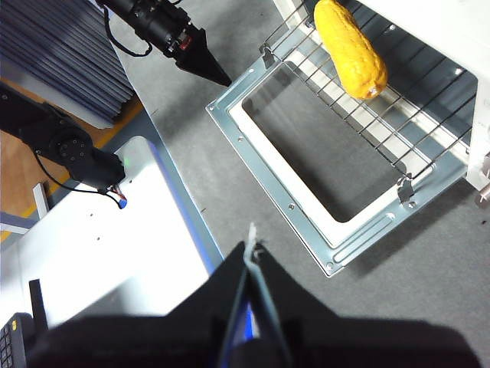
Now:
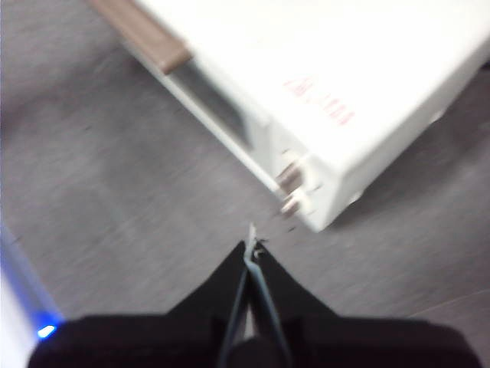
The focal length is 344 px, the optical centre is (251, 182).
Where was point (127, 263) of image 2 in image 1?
[293, 240]
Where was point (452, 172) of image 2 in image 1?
out of view
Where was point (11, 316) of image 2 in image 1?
[196, 274]
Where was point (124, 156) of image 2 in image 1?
[292, 139]
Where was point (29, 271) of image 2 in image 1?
[211, 237]
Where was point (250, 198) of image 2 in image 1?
[429, 183]
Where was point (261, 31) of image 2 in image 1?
out of view
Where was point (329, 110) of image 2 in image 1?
out of view
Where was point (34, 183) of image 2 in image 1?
[216, 163]
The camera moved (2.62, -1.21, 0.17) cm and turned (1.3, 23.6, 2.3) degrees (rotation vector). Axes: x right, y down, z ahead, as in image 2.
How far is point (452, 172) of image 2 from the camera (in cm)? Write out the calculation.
Match in image 1: out of view, so can't triangulate
Depth ≈ 38.8 cm
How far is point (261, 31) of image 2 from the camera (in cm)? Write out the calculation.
Match in image 1: out of view, so can't triangulate
Depth ≈ 22.8 cm
